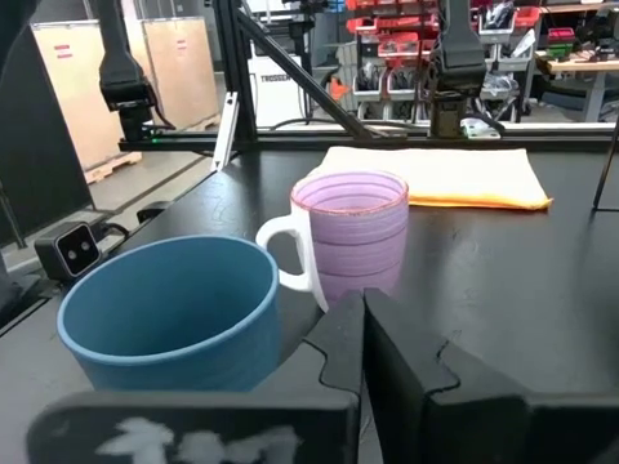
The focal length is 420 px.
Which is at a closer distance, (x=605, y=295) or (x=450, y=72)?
(x=605, y=295)

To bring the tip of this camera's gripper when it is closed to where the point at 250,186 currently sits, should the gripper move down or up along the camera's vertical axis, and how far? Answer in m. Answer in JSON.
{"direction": "up", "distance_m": 0.085}

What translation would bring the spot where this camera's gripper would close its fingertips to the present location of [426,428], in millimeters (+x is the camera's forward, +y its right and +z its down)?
(-51, 3, 9)

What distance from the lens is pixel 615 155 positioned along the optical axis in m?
0.599

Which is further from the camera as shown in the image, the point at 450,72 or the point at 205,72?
the point at 205,72

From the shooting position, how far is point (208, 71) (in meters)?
3.753

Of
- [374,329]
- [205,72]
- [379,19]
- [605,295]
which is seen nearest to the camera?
[374,329]

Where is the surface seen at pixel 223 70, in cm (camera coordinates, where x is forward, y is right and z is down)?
(72.3, -14.7, -27.9)

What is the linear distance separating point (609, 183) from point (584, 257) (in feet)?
0.665

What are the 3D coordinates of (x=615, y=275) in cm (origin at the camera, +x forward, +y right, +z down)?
(35.1, 26.4, 3.7)

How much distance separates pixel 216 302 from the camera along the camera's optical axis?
0.702ft

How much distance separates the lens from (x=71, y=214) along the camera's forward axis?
2.513 m

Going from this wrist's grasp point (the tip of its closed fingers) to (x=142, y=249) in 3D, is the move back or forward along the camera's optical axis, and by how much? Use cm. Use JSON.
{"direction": "forward", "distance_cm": 8.9}

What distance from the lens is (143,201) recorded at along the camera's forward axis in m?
2.784

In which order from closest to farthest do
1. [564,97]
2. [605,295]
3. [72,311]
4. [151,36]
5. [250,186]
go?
[72,311], [605,295], [250,186], [564,97], [151,36]

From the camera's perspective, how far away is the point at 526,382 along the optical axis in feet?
0.854

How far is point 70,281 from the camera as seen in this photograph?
0.406 meters

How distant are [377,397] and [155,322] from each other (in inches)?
5.87

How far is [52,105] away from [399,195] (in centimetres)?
264.8

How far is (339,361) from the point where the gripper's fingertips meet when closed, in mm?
43

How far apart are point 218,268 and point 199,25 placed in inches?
156.02

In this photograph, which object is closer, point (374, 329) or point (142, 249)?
point (374, 329)

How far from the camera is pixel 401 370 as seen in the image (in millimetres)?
69

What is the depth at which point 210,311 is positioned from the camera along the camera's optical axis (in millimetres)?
216

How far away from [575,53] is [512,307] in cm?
241.9

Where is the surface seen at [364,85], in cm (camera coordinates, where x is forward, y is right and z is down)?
(232.0, 30.6, -81.4)

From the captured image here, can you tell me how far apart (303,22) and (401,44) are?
122.8cm
